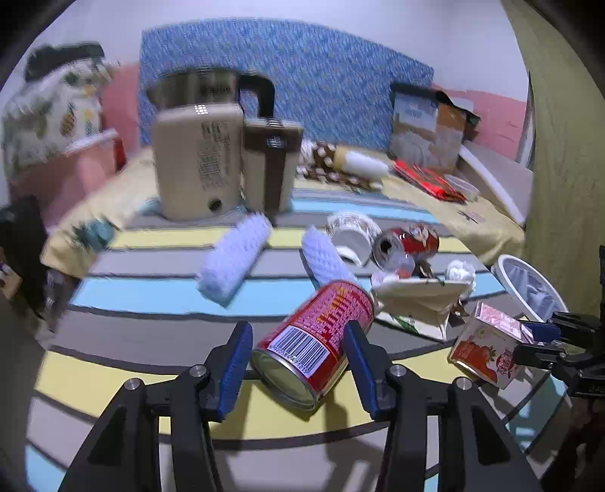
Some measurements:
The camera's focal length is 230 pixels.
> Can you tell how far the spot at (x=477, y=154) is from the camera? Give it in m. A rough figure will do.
roughly 1.03 meters
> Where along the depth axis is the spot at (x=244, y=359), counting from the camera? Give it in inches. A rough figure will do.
roughly 4 inches
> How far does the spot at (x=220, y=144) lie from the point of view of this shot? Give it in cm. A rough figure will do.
roughly 25 centimeters
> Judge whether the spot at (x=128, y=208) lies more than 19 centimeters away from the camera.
yes
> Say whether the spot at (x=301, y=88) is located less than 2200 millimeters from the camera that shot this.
yes
